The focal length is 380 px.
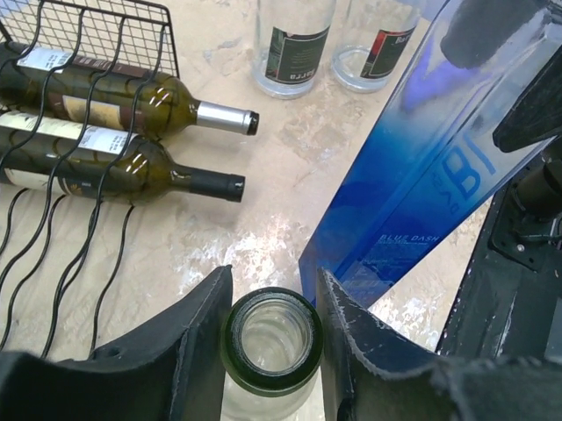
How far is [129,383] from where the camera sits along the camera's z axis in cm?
5.2

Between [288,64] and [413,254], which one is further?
[288,64]

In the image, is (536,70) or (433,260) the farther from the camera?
(433,260)

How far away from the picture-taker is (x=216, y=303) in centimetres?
10.9

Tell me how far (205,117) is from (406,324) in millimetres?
327

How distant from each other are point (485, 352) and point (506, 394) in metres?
0.46

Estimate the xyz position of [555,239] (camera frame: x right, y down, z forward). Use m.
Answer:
(0.361, 0.039, 0.477)

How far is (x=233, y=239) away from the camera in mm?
435

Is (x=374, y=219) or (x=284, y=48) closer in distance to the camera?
(x=374, y=219)

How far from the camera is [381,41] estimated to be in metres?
0.48

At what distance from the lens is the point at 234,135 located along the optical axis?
0.50m

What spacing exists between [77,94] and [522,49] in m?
0.41

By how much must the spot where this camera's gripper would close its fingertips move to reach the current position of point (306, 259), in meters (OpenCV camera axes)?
(0.026, 0.019, 0.198)

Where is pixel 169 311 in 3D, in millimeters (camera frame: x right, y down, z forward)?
(-29, 27, 99)

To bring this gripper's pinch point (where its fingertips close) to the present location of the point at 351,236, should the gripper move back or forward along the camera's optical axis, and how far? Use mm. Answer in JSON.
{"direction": "forward", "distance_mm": 104}

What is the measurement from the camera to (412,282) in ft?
1.45

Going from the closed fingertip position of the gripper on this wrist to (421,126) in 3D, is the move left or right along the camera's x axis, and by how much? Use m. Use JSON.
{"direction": "right", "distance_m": 0.072}

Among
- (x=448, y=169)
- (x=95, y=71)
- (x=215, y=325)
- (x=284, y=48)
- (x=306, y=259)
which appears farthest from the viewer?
(x=284, y=48)

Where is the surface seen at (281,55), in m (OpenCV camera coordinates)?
(0.001, -0.190, 0.464)

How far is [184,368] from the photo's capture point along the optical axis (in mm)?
77

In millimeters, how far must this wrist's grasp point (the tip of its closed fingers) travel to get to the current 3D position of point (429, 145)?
99

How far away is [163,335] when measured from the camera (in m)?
0.08

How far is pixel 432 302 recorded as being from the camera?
43.4 cm

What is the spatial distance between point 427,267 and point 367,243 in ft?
0.83

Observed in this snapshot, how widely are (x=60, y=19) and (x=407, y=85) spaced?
0.55 metres

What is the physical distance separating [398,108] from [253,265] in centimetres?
26.8

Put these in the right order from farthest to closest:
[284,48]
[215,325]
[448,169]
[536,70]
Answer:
[284,48] → [448,169] → [536,70] → [215,325]
